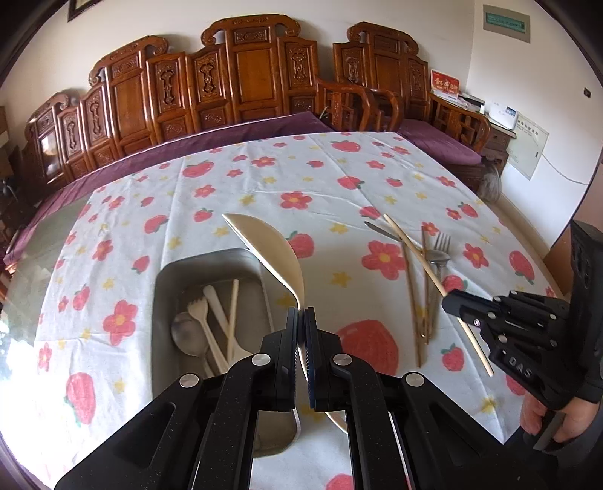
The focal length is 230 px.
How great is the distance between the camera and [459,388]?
0.187 m

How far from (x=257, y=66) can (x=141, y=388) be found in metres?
1.338

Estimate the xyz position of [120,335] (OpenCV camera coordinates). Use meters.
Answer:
(-0.240, 0.105, 0.226)

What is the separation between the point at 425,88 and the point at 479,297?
167.1 cm

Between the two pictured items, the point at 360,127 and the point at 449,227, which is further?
the point at 360,127

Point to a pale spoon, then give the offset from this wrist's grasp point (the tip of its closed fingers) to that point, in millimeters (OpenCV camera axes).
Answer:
[275,253], offset (-15, -37, 8)

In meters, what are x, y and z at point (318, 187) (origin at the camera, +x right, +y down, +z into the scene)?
(0.032, -0.130, 0.424)

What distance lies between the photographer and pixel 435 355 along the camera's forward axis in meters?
0.219

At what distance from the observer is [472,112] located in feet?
2.796

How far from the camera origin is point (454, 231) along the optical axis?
1.161ft

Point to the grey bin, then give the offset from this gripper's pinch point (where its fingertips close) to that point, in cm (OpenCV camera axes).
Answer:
(166, 287), offset (-15.6, 0.1, 10.5)

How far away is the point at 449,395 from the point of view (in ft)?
0.606

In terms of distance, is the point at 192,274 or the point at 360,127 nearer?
the point at 192,274

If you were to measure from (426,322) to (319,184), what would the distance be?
309 mm

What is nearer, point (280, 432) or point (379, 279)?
point (280, 432)

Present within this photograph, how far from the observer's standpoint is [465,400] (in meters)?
0.176

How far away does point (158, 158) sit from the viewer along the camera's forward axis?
824 millimetres

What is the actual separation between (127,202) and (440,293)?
0.635m

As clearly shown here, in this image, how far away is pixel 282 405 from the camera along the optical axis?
6.6cm
